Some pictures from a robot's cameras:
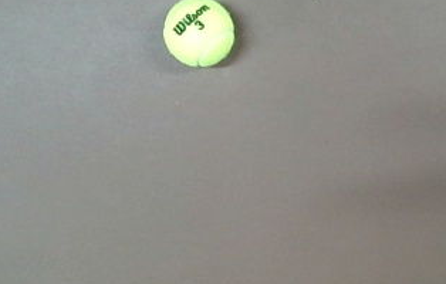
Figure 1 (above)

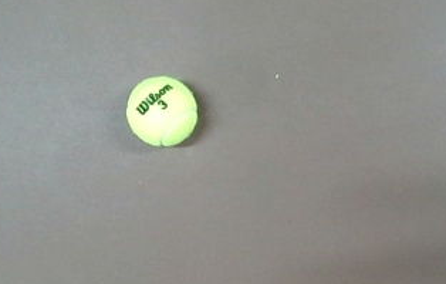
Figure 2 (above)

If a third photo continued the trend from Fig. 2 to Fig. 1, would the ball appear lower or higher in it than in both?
higher
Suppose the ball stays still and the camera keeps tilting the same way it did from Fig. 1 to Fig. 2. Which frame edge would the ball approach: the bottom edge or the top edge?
the bottom edge
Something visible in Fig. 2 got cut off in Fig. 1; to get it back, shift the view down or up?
up
